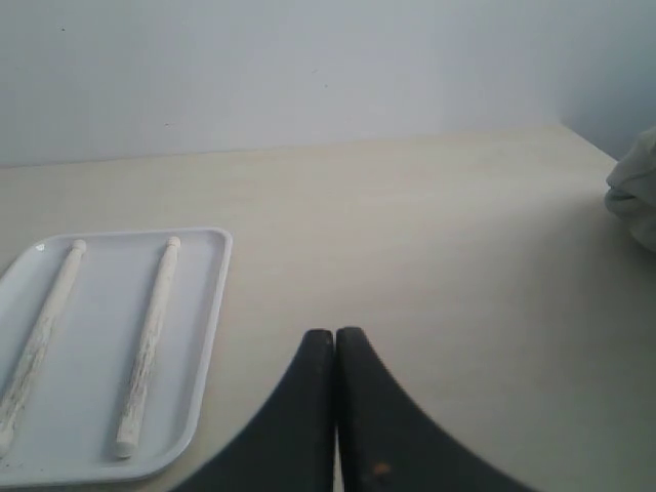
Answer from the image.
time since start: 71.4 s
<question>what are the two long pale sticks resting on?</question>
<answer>they're lying in the shallow tray on the left.</answer>
<question>which one closer to camera, point <292, 243> or point <545, 362>? Tell me briefly.</question>
<answer>Point <545, 362>, by the look of it.</answer>
<question>What's the 3D distance the tray located at <210, 308> to point <292, 243>? Tell me briefly.</question>
<answer>Approximately 11.1 cm.</answer>
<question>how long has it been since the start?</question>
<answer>71.4 seconds</answer>
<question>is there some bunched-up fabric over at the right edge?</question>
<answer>yes, there is</answer>
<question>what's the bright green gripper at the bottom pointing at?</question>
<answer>the gripper is black, not green, and it's pointing at the bare table</answer>
